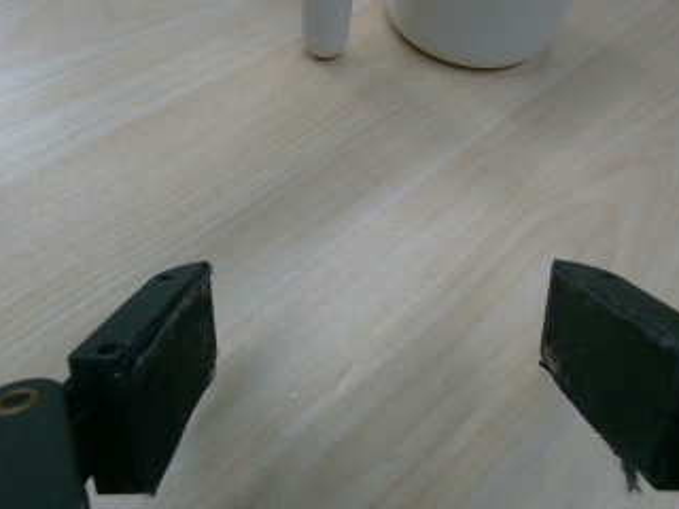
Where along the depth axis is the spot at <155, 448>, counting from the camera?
2.6 inches
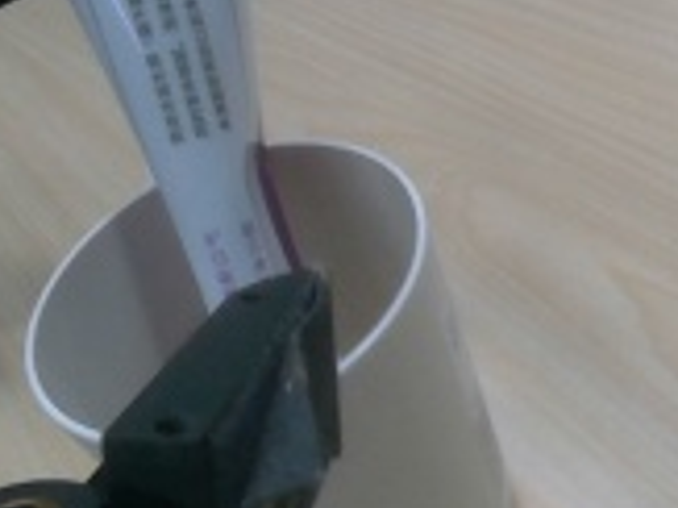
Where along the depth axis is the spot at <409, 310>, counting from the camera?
6.1 inches
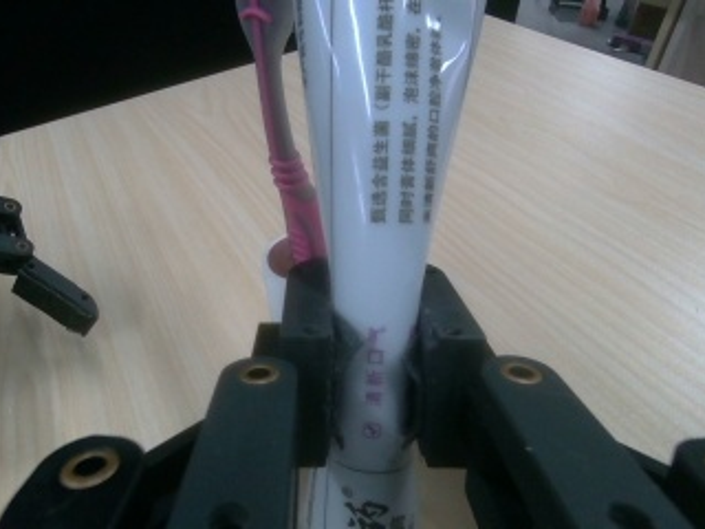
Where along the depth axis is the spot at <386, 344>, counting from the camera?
3.3 inches
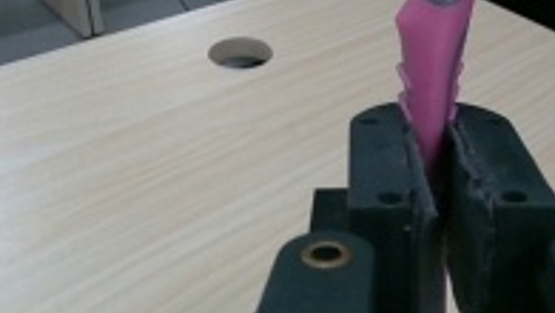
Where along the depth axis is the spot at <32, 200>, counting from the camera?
14.2 inches
